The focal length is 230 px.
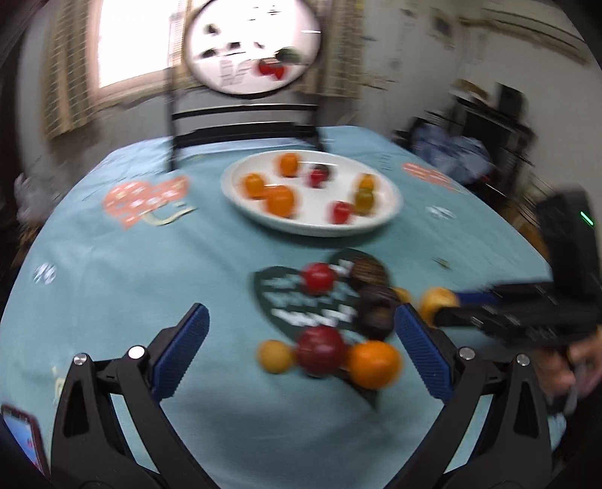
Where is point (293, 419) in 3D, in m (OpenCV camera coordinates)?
(-0.005, 0.123, 0.122)

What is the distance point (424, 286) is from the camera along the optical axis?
0.740 ft

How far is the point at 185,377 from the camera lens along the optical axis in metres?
0.134

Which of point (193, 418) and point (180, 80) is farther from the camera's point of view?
point (180, 80)

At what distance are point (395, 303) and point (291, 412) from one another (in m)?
0.116

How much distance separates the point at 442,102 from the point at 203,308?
187.2 centimetres

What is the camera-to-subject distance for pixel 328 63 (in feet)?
2.591

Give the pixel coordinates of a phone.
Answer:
(22,436)

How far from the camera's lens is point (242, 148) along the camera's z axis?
1.653ft

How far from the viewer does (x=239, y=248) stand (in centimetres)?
24.7

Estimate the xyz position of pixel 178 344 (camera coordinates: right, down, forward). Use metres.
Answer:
(-0.048, 0.042, 0.075)

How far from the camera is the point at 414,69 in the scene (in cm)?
104.8

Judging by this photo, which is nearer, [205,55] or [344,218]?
[344,218]

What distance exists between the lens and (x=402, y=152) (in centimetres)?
56.8

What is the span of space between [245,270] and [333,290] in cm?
8.9

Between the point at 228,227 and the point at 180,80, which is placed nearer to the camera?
the point at 228,227

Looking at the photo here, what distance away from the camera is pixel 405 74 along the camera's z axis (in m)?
1.067

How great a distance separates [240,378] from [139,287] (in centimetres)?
13.7
